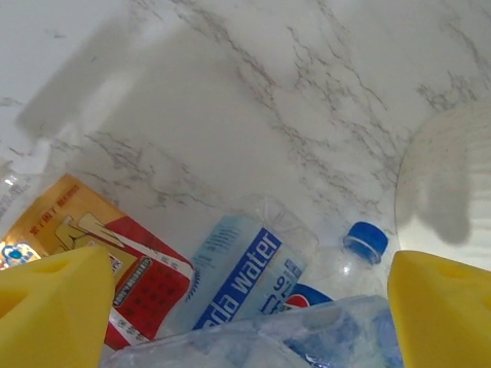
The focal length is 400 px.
(1) how much further forward from the jaw tips to the plastic bottles located at (246,276)
Report lengths in inches.
Solution: approx. 3.8 inches
(2) To line the hand up with the plastic bottles located at (246,276), how far left or right, and how far up or down? Report lengths in inches.
Solution: 0.1 inches to the left; 4.2 inches down
